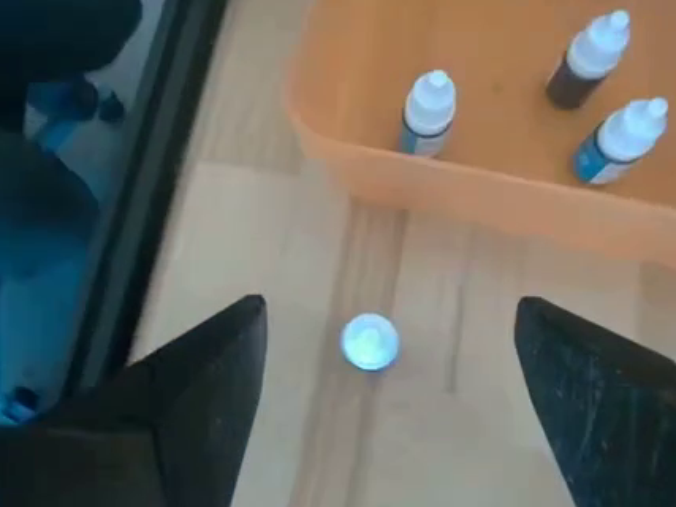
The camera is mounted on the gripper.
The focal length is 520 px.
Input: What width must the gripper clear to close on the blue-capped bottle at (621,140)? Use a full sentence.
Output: The estimated width of the blue-capped bottle at (621,140) is 1.7 centimeters.
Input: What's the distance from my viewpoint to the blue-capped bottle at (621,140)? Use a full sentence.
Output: The camera is separated from the blue-capped bottle at (621,140) by 17.6 centimeters.
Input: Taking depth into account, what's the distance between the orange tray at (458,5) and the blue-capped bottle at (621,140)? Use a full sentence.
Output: The estimated distance from the blue-capped bottle at (621,140) to the orange tray at (458,5) is 9.8 centimeters.
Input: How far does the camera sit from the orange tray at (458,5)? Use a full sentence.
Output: Measured from the camera, the orange tray at (458,5) is 22.8 centimeters away.
